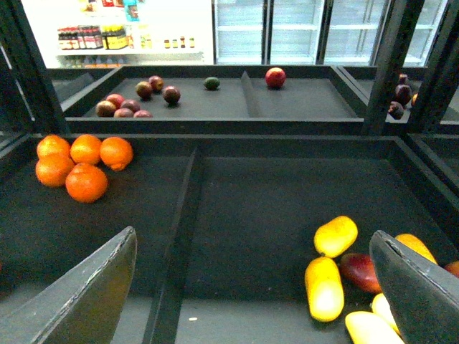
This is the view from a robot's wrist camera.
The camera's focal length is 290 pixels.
Q1. How far should I advance the hand so its fingertips are level with the mangoes at 324,288? Roughly is fine.
A1. 25 cm.

Q2. Does the mangoes at 324,288 lie left or right of the jaws?
A2. Right.

